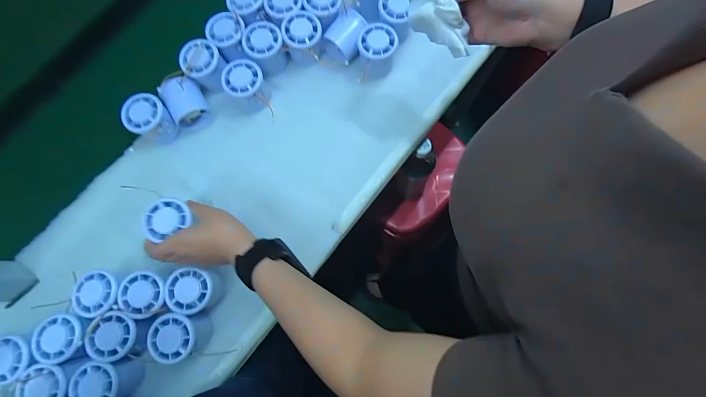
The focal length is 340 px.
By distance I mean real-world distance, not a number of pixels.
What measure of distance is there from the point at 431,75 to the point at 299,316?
0.403 m

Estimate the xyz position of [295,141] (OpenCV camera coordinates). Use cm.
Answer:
(-8.9, -8.8, 52.2)

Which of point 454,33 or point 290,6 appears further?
point 290,6

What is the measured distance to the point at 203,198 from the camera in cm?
49.4

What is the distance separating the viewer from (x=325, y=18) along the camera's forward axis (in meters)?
0.487

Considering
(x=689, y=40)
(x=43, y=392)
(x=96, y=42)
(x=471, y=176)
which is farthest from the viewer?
(x=96, y=42)

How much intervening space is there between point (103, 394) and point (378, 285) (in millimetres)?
809

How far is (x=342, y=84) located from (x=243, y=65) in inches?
5.76

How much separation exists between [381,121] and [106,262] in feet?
1.470

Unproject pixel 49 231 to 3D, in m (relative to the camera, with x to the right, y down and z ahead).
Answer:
(-0.442, 0.048, 0.491)

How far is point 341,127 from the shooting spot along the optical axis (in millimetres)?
521

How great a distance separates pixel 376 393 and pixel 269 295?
15.7 cm

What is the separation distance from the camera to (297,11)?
485 millimetres

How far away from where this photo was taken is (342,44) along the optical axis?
0.498 m

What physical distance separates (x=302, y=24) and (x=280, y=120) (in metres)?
0.140

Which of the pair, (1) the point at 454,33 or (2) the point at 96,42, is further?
(2) the point at 96,42

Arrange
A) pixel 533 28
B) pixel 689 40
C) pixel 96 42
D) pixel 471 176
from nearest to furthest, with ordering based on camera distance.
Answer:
1. pixel 689 40
2. pixel 471 176
3. pixel 533 28
4. pixel 96 42

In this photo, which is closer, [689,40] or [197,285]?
[689,40]

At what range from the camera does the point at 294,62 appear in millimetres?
528

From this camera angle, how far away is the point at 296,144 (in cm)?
52.2

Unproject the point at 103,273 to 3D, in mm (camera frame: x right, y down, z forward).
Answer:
(-312, 94, 422)

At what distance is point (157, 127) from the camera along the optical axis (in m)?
0.464

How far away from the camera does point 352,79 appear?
519 millimetres
